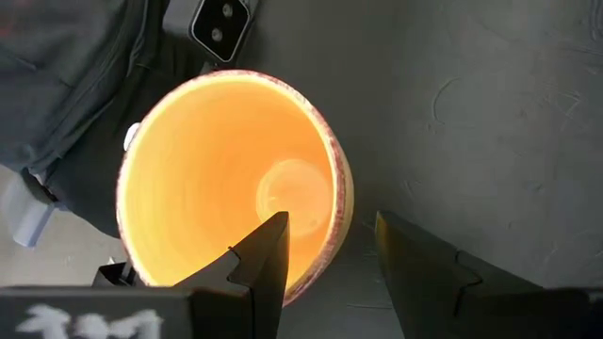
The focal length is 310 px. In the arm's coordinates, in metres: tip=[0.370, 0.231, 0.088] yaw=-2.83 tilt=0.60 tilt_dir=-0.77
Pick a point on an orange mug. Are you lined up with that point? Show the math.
Orange mug: at (236, 156)
Where the gripper would land if lowered vertically: (359, 223)
Error right in the picture ≈ -0.054 m
Error up in the picture ≈ 0.033 m
Picture right, in the arm's axes = (cos(yaw), sin(yaw)) = (cos(-2.83), sin(-2.83)) = (-0.952, -0.307)
Picture up, in the arm's axes = (-sin(yaw), cos(yaw)) = (0.307, -0.952)
Move = error right × picture right + error up × picture up = -0.054 × (-0.952, -0.307) + 0.033 × (0.307, -0.952) = (0.062, -0.015) m
New position = tip + move = (0.370, 0.231) + (0.062, -0.015) = (0.432, 0.216) m
Distance to move = √(0.062² + (-0.015)²) = 0.064 m
Lined up (within 0.02 m)? 0.064 ≥ 0.02, so no
